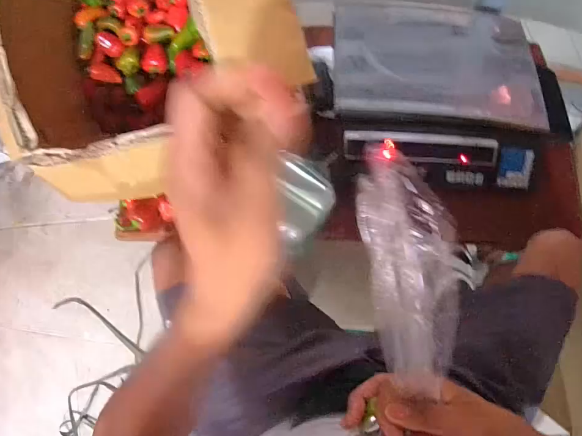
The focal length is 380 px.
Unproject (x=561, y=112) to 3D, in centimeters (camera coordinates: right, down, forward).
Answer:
(52.6, -22.0, 57.5)

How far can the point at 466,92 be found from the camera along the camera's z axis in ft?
1.63

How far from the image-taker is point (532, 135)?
1.624 feet

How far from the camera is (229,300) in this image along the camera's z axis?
200 mm

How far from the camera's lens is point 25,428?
3.378 feet

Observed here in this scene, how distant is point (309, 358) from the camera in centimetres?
45.9

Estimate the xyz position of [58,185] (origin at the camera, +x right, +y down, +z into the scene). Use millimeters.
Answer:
(-310, -51, 436)

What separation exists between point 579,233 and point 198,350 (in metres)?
0.68

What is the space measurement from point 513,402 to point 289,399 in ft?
0.98

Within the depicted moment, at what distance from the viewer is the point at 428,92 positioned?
506 mm

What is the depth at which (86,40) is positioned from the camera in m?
0.58

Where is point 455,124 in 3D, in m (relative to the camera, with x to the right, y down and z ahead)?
(0.245, -0.144, 0.514)

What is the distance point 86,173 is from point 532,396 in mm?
639

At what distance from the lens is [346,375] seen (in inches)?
17.96

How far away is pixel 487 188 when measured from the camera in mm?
564
